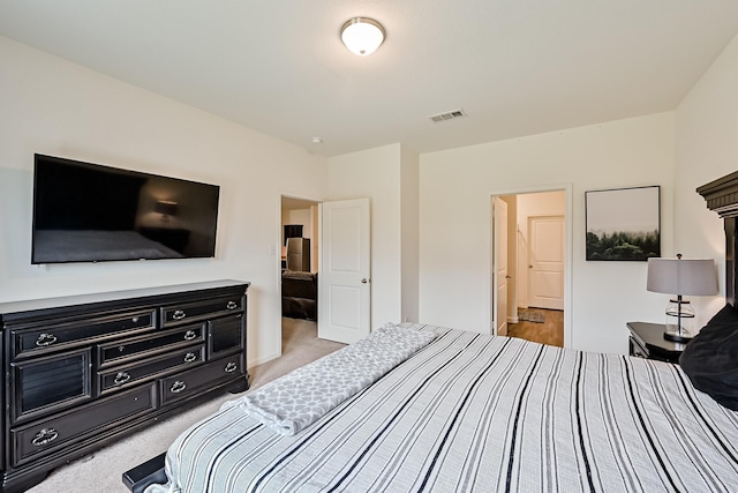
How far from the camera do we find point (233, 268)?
3.34m

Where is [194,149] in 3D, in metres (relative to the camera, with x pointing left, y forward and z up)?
(1.65, 3.02, 0.91)

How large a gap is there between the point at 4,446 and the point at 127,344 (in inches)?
26.9

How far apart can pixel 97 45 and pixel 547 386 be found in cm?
328

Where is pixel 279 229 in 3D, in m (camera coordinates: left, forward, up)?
(1.06, 3.80, 0.21)

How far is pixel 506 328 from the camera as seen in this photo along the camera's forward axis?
496cm

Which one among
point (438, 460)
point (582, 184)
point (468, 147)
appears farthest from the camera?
point (468, 147)

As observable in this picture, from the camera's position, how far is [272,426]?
1.13m

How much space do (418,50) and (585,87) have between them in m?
1.50

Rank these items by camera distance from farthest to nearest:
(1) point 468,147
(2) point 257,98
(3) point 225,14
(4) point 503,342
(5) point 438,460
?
1. (1) point 468,147
2. (2) point 257,98
3. (4) point 503,342
4. (3) point 225,14
5. (5) point 438,460

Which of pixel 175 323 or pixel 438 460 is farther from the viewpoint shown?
pixel 175 323

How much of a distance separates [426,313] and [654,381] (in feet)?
9.83

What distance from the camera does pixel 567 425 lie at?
115cm

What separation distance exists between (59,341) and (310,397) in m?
1.69

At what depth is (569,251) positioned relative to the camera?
352 centimetres

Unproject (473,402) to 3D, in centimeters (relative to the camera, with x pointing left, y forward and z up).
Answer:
(-43, 132, -64)

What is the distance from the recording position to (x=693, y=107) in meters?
2.60

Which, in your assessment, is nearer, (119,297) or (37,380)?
(37,380)

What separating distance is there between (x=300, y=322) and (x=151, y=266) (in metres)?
3.08

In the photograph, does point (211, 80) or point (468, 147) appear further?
point (468, 147)

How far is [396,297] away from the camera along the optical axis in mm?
4055

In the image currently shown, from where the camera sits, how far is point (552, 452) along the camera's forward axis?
1003 millimetres

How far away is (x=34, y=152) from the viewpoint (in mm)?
2111
